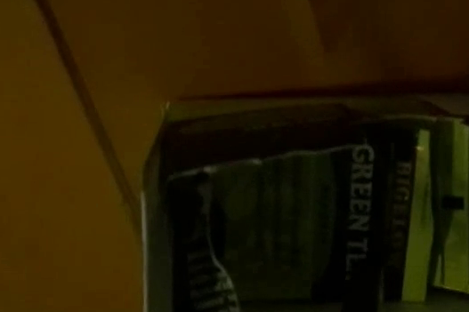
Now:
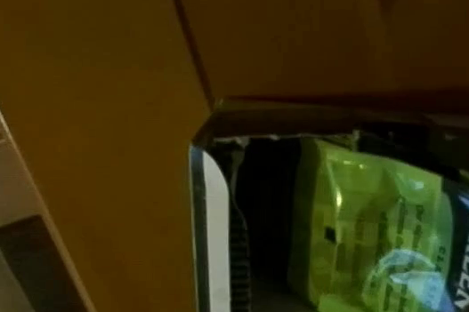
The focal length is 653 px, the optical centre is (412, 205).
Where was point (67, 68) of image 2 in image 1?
out of view
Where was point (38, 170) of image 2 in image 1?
out of view
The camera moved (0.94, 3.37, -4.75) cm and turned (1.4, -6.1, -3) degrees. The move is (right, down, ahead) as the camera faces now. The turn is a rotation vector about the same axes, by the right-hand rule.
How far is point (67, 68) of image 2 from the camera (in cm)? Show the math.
In image 1: out of view, so can't triangulate
Depth by eye ≈ 26.7 cm
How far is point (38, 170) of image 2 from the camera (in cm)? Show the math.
In image 1: out of view, so can't triangulate
Depth by eye ≈ 28.0 cm
